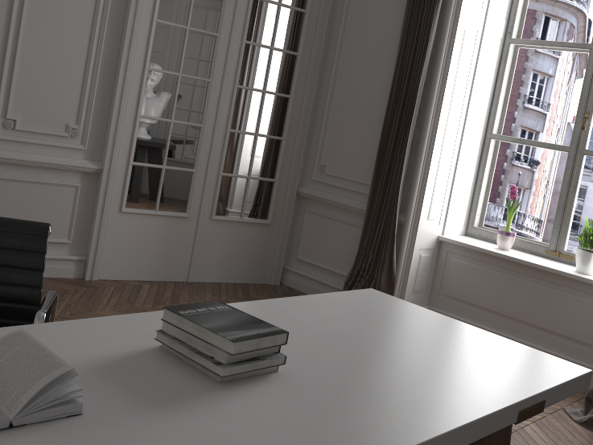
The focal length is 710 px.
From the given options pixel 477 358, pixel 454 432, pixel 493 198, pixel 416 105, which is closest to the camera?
pixel 454 432

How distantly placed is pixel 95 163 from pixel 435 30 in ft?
8.21

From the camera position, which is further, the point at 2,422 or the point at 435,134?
the point at 435,134

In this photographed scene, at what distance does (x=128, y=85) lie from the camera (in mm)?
4799

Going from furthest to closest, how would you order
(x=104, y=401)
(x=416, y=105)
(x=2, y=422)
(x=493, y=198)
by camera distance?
(x=493, y=198) > (x=416, y=105) > (x=104, y=401) > (x=2, y=422)

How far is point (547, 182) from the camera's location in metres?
7.87

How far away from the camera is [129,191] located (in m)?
5.00

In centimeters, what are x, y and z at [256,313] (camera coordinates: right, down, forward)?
(-13, 28, 226)

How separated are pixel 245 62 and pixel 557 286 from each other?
270cm

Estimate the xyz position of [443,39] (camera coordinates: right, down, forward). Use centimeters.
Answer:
(102, -127, 483)

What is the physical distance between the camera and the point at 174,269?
5.31 meters

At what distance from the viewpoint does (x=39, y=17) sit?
447cm

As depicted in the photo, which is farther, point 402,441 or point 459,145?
point 459,145

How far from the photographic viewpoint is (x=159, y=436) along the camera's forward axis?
1369mm

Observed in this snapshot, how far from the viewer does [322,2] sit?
17.8ft

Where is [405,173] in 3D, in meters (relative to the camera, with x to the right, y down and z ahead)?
(0.77, -0.35, 5.00)

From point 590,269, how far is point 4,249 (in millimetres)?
3763

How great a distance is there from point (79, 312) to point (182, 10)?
215 centimetres

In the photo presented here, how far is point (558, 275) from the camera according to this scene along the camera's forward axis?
4.72m

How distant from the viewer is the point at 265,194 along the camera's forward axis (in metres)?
5.57

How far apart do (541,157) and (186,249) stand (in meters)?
4.49

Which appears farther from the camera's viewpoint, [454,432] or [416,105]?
[416,105]

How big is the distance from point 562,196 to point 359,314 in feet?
10.1
